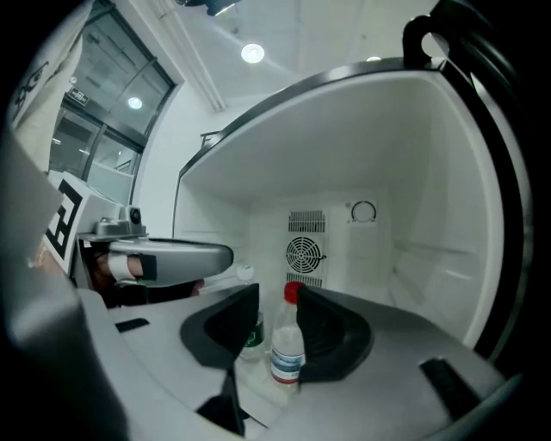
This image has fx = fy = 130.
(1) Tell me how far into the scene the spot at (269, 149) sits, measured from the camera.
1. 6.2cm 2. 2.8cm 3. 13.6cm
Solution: 3
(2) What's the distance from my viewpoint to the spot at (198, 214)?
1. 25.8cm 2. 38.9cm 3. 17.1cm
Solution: 1
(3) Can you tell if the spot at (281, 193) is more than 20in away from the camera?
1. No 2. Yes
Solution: 1
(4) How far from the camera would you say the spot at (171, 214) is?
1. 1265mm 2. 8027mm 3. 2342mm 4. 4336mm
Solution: 3
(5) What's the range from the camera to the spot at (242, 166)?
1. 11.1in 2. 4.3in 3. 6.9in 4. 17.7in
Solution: 3
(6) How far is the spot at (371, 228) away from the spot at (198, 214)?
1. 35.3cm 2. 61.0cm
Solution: 1
